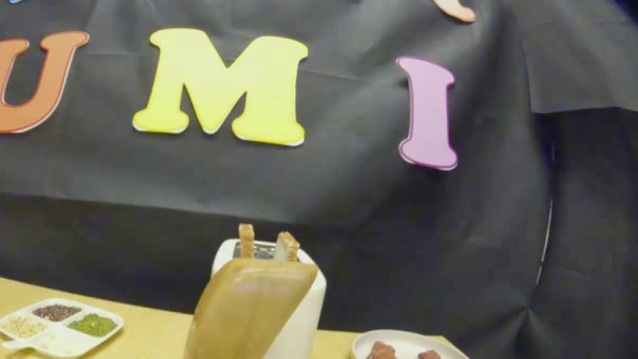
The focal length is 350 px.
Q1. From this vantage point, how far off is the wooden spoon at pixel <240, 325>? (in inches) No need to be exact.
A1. Around 3in.

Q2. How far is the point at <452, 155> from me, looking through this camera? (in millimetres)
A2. I'd estimate 834mm.

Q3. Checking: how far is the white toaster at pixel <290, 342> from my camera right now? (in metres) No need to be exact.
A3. Looks like 0.31m.

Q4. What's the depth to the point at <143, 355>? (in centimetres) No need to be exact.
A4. I'd estimate 33cm.

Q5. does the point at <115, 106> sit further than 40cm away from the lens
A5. Yes

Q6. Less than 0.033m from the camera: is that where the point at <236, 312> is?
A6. No

